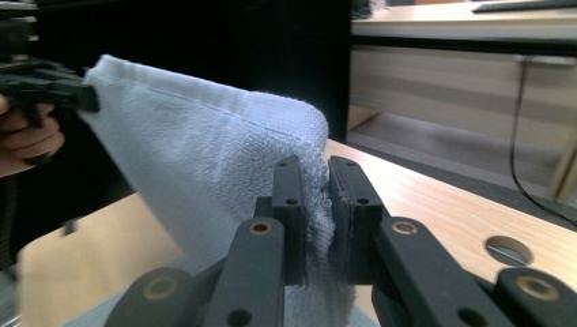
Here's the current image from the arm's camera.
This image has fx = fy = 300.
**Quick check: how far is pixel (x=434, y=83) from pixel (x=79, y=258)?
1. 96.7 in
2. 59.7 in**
2

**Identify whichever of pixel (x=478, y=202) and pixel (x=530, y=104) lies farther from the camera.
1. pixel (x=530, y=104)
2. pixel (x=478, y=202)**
1

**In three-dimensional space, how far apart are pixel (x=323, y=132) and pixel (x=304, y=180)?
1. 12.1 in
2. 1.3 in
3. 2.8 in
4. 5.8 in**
2

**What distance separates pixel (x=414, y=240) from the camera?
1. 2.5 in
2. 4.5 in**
1

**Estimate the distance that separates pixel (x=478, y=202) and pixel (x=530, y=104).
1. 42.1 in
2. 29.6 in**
1

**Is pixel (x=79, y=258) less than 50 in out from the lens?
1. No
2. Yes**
2

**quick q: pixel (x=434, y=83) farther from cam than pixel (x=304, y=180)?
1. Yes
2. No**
1

